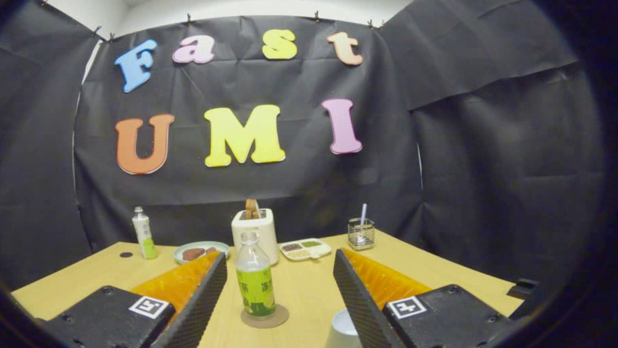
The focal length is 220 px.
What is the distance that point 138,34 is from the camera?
714 mm

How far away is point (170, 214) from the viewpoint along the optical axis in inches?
29.67

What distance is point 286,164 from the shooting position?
90.2 cm

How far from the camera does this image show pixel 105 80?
2.121 feet

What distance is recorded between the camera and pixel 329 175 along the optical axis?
0.942 metres

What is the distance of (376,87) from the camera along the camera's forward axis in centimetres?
105.2

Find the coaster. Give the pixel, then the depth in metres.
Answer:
(264, 317), 0.323 metres

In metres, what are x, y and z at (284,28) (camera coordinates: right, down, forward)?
(-0.101, -0.962, 0.979)

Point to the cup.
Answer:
(343, 332)

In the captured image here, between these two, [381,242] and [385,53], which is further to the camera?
[385,53]

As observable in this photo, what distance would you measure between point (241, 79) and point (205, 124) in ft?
0.987

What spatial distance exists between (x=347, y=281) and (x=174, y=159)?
0.902 m

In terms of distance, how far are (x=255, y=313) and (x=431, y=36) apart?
1460mm

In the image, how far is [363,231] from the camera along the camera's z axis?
684mm

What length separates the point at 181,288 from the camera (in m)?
0.081

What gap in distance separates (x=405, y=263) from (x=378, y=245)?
0.578 ft

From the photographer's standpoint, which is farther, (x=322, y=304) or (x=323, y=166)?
(x=323, y=166)

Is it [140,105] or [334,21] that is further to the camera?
[334,21]

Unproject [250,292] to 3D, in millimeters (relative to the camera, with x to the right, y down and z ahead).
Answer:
(-93, 240, 316)

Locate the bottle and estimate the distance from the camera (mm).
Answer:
[255,282], 318 mm
